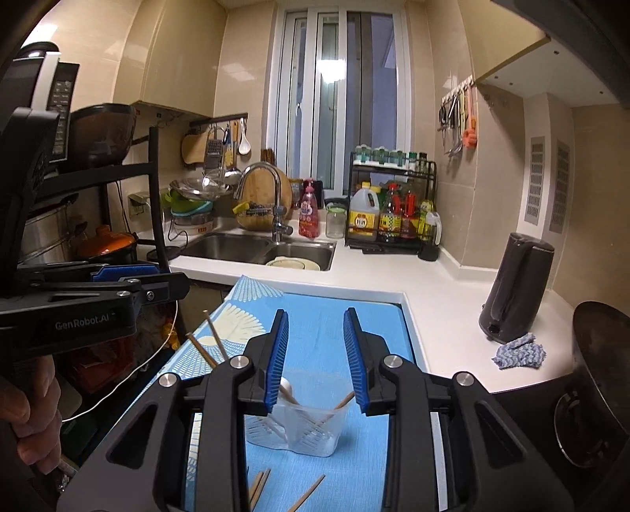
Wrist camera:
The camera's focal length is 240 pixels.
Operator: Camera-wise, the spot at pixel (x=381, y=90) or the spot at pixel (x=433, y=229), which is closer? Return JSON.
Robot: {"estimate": "spot at pixel (x=433, y=229)"}
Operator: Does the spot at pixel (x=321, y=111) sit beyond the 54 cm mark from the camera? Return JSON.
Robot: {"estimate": true}
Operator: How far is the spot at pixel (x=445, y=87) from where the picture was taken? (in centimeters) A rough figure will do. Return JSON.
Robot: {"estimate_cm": 77}
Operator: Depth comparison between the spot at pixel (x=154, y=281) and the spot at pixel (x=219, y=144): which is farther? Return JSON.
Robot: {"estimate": "spot at pixel (x=219, y=144)"}
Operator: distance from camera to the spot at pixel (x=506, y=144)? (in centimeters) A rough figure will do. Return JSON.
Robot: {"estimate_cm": 55}
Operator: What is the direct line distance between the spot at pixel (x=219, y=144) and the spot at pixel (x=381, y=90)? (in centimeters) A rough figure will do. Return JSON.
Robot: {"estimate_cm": 93}
